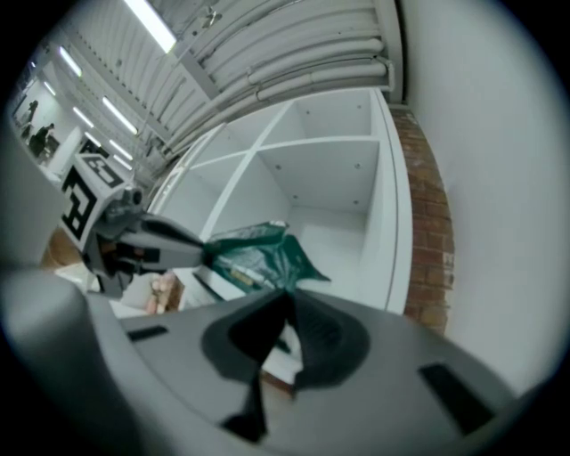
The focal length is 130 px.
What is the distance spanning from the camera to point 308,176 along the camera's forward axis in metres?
0.31

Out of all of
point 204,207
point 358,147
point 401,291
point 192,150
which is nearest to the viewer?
point 401,291

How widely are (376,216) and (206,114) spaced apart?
1890mm

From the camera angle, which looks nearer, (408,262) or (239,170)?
(408,262)

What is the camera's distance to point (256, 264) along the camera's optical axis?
14.2 centimetres

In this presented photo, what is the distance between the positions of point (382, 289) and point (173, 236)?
264 millimetres

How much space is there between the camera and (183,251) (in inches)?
5.03

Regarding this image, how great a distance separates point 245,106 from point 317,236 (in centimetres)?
135.3

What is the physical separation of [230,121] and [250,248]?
1.69 meters

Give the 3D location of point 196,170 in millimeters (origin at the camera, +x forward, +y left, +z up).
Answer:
(468, 377, 223)

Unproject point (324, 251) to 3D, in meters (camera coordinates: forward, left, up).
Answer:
(0.375, -0.105, -0.078)

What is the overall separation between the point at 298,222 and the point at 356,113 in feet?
1.40

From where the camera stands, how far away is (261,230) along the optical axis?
6.25 inches

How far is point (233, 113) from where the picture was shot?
109.0cm

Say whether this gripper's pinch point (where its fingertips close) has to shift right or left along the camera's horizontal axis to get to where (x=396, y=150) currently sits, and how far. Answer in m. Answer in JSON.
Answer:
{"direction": "right", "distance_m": 0.169}

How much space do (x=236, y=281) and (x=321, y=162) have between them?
0.855ft

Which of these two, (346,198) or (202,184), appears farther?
(202,184)

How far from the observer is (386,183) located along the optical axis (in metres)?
0.15

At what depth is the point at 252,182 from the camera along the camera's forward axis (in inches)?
11.68

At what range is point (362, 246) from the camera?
0.33 m

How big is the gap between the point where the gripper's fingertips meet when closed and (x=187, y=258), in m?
0.12

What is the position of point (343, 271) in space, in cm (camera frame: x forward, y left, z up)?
(33.3, -14.7, -12.4)

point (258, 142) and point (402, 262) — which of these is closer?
point (402, 262)

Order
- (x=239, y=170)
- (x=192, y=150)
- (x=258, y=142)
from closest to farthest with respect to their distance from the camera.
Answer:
(x=239, y=170) < (x=258, y=142) < (x=192, y=150)

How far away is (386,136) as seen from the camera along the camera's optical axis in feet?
0.56

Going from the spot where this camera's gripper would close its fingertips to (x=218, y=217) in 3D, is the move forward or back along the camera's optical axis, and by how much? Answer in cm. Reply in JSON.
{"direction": "forward", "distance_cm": 13.0}

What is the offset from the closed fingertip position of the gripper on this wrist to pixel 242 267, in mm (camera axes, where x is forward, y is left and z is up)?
(38, 45, 4)
